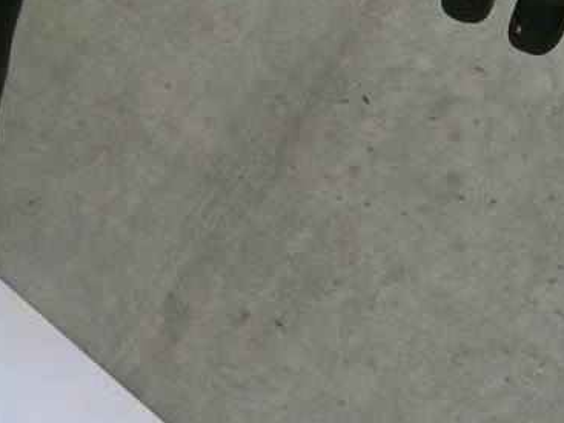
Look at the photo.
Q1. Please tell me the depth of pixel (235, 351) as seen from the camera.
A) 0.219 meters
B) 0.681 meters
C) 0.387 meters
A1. B) 0.681 meters

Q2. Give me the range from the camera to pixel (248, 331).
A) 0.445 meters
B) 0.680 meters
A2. B) 0.680 meters

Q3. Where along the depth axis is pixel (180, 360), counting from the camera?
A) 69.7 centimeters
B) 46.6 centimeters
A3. A) 69.7 centimeters

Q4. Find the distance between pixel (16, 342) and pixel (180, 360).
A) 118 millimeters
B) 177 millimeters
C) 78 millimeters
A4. B) 177 millimeters

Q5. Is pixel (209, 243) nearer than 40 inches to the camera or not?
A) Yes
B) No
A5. A) Yes

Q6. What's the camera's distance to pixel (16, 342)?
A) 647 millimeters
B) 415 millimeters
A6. A) 647 millimeters

